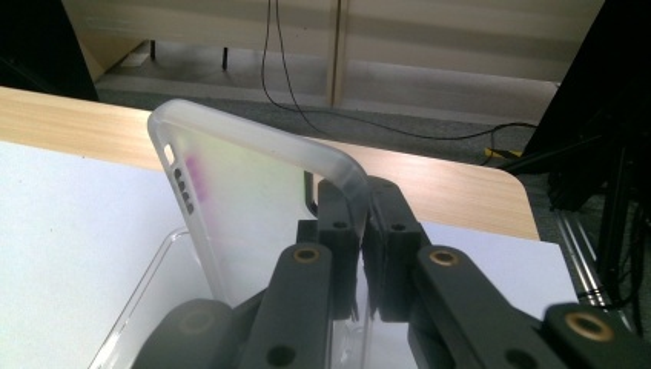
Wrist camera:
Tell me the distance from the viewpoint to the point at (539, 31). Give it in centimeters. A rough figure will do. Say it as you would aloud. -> One hundred eighteen centimetres
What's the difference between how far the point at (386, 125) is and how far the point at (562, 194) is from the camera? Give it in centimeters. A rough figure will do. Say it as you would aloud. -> Thirty-five centimetres
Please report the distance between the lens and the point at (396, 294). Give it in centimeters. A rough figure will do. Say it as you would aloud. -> Eight centimetres
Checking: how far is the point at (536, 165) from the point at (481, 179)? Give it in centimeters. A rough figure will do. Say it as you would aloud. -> Ninety-seven centimetres
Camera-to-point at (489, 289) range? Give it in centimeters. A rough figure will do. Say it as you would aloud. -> Six centimetres
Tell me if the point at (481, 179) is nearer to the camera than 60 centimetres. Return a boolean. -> True
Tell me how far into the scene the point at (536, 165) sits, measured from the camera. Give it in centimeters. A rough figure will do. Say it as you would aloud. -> One hundred twelve centimetres
